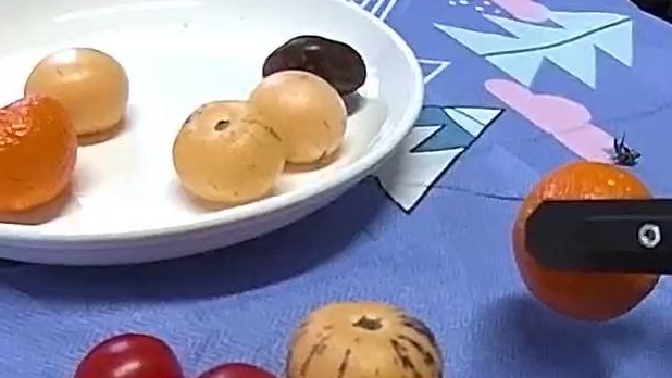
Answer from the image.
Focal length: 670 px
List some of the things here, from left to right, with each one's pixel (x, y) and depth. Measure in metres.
beige round fruit: [92, 86], 0.244 m
beige round fruit: [223, 154], 0.217 m
beige round fruit: [309, 115], 0.247 m
dark brown fruit: [338, 63], 0.275 m

